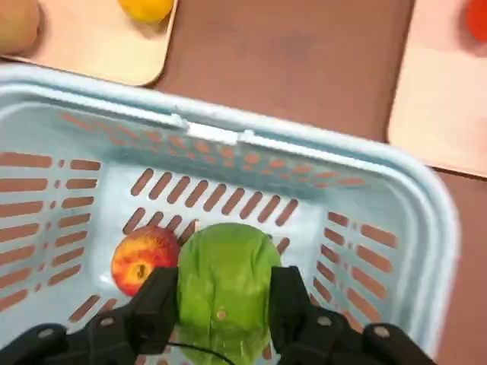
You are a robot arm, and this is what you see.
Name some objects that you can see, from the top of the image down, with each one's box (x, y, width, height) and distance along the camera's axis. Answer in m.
- beige tray: [7, 0, 171, 85]; 0.339 m
- beige tray: [389, 0, 98, 177]; 0.352 m
- light blue plastic basket: [0, 65, 459, 290]; 0.242 m

